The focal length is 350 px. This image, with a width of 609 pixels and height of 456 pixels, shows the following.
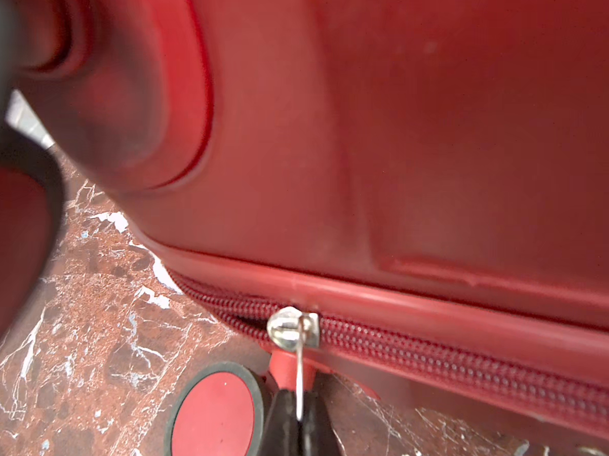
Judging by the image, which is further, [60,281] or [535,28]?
[60,281]

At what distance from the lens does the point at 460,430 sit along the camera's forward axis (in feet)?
0.59

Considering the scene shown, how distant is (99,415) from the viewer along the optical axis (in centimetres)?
23.4

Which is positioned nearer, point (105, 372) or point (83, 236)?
point (105, 372)

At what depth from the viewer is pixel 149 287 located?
28.2cm

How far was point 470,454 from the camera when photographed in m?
0.18

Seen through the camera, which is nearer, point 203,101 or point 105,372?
point 203,101

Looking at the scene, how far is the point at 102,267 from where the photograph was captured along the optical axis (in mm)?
307

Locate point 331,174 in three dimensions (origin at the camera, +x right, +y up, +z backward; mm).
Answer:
(5, 10, -66)

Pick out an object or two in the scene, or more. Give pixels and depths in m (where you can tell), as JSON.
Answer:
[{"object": "silver slider", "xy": [293, 328]}, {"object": "red wheel", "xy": [213, 433], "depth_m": 0.203}]

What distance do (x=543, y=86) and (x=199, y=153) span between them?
6.0cm

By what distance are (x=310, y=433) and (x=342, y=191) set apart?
0.05 meters

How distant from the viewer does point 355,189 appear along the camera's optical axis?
0.07 meters

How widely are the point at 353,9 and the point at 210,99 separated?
0.03m

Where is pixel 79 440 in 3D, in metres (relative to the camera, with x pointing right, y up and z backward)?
(-0.146, -0.128, -0.228)

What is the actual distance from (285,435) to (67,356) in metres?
0.27

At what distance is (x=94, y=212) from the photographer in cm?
35.2

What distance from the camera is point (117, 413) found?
23.2 centimetres
